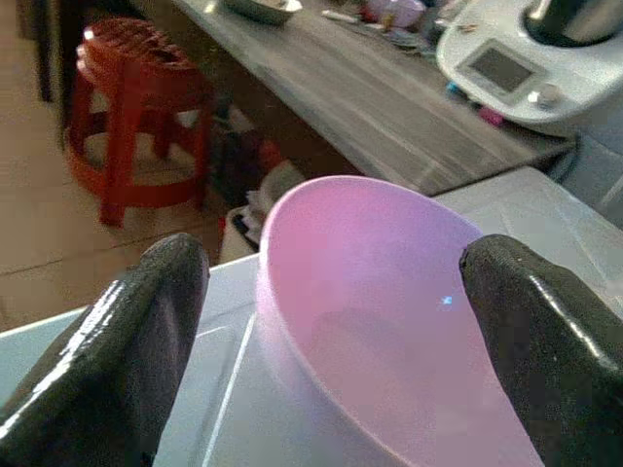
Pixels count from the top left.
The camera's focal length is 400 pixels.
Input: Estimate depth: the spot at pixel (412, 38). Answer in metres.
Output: Maybe 0.84 metres.
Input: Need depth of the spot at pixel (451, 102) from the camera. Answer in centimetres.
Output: It's 63 centimetres away.
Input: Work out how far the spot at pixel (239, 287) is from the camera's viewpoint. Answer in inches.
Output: About 7 inches.
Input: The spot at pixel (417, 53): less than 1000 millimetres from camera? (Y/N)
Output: Y.
